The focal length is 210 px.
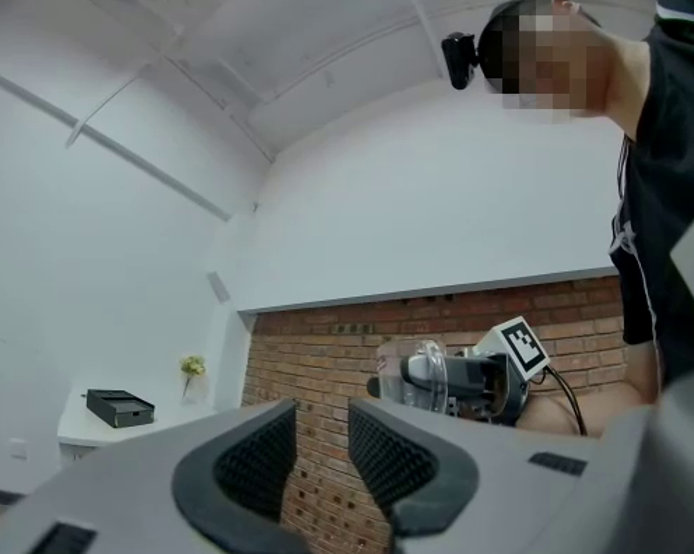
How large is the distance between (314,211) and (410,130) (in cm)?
81.8

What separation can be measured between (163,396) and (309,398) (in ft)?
2.952

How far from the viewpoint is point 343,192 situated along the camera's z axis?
1.246 m

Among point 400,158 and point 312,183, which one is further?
point 312,183

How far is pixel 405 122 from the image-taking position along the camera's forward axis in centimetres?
128.9

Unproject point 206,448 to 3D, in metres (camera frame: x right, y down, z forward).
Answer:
(-0.049, 0.060, 0.050)

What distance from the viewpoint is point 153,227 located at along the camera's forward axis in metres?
1.002

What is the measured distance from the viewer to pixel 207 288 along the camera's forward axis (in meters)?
1.277

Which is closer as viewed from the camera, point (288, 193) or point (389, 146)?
point (389, 146)

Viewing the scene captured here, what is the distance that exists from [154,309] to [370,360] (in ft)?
4.086

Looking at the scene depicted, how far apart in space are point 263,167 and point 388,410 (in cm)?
226.5

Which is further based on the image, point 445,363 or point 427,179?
point 427,179

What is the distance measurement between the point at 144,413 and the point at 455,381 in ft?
3.496

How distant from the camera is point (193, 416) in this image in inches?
36.10

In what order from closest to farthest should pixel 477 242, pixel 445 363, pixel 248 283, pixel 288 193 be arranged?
pixel 445 363, pixel 477 242, pixel 248 283, pixel 288 193

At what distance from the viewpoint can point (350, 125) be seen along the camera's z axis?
5.251 feet

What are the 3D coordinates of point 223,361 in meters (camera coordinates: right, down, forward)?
(-0.777, 0.525, 1.126)

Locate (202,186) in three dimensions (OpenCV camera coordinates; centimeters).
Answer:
(-101.9, -68.0, 127.9)

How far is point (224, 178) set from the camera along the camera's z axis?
145.9cm

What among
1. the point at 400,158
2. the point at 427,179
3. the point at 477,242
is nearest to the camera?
the point at 477,242

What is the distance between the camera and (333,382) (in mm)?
928

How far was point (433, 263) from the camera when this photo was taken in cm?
81.6

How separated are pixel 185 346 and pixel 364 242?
1239 mm
